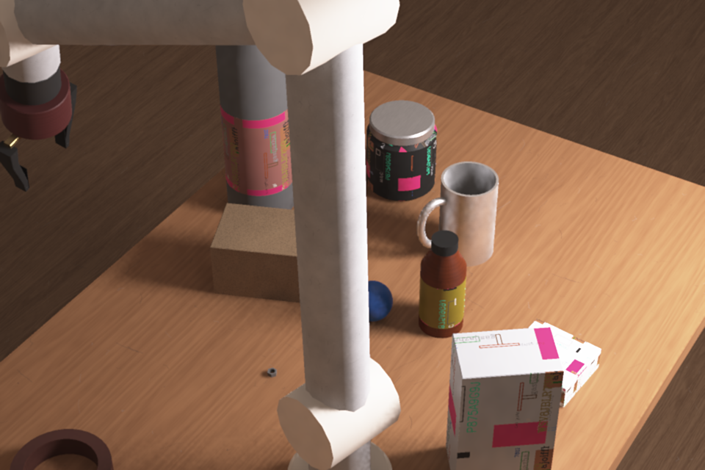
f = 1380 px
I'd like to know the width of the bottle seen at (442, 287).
I'd estimate 0.05 m.
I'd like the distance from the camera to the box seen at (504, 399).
1.33 m, roughly.
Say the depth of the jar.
It's roughly 1.72 m from the lens.
